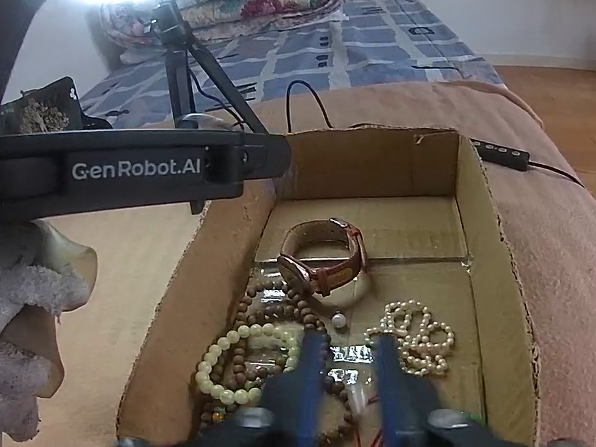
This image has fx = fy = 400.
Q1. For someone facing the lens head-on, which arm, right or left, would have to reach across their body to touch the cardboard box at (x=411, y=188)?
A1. right

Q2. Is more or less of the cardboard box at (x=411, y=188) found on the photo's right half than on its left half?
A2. more

